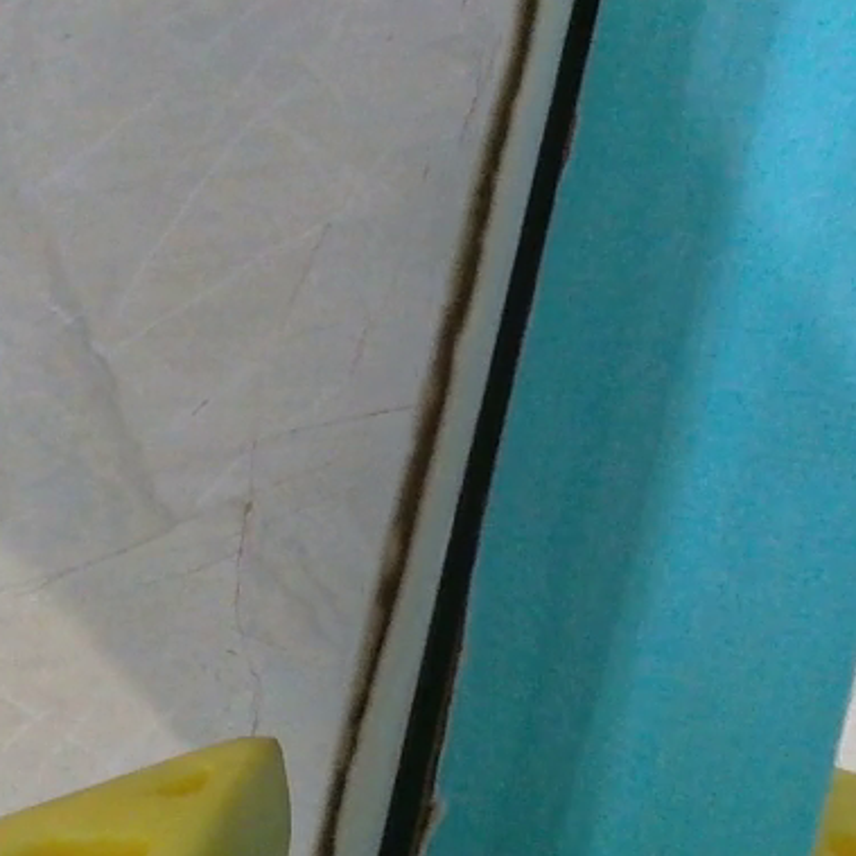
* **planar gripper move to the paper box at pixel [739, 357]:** 15 mm to the right, 53 mm up.
